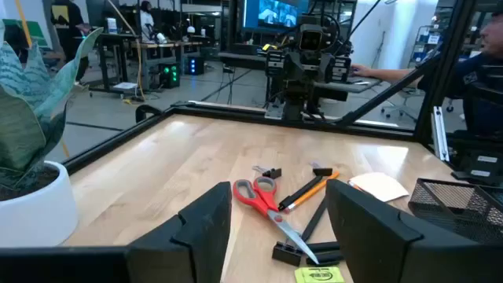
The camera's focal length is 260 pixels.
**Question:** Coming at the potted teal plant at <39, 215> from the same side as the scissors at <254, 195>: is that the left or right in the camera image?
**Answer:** right

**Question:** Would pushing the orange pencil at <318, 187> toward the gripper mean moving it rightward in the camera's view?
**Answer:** no

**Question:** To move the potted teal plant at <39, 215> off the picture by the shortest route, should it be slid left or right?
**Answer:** left

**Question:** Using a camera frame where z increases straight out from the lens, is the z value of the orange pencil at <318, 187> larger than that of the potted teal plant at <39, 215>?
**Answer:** yes

